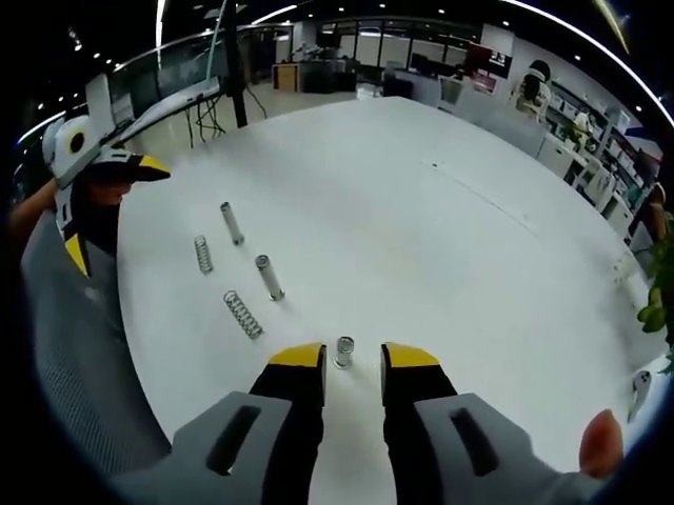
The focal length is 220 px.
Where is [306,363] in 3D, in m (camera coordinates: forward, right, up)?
(0.086, -0.017, -0.049)

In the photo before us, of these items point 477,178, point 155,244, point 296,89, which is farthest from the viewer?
point 296,89

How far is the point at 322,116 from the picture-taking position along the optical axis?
593 millimetres

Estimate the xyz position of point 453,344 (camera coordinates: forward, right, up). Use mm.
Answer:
(184, 104, -92)

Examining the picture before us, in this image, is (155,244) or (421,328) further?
(155,244)

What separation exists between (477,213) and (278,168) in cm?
35.2

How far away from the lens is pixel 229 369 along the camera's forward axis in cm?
15.7

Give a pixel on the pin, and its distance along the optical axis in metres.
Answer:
(345, 349), 0.133 metres

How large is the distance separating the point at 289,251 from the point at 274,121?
515 millimetres

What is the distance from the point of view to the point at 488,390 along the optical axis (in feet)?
0.49

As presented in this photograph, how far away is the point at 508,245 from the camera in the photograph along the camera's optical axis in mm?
278

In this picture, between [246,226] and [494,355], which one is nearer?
[494,355]

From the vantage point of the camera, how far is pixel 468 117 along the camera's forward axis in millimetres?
822

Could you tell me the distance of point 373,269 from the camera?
0.782 ft

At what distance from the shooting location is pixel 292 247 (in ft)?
0.83

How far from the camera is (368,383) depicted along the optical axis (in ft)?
0.53

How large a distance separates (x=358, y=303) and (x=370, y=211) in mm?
139

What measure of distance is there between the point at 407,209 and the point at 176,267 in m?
0.32
